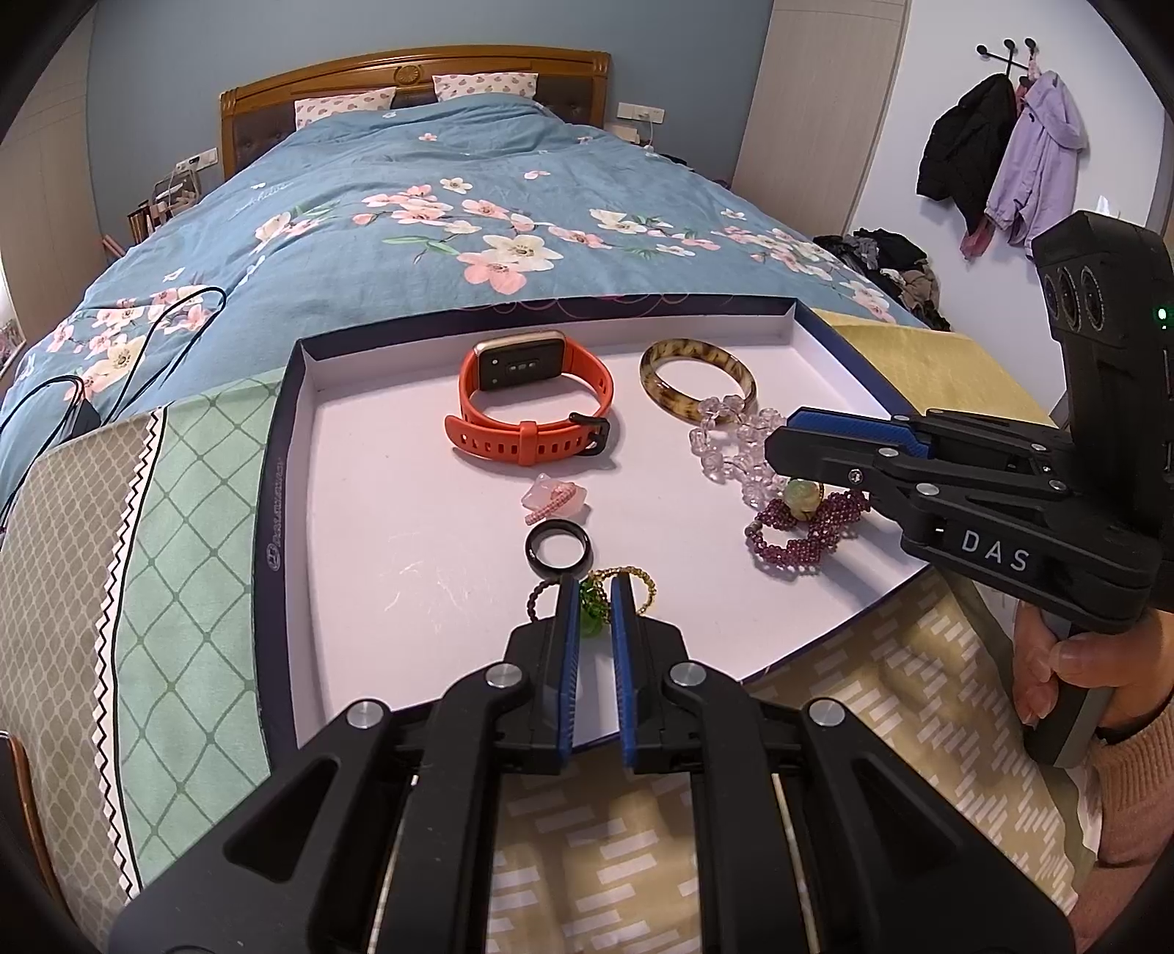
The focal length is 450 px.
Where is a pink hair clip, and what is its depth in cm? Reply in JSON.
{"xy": [555, 499], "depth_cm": 16.1}
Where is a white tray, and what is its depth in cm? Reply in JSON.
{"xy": [410, 557], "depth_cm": 14.3}
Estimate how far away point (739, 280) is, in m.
0.544
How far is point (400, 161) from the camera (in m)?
0.817
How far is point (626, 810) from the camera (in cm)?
10.0
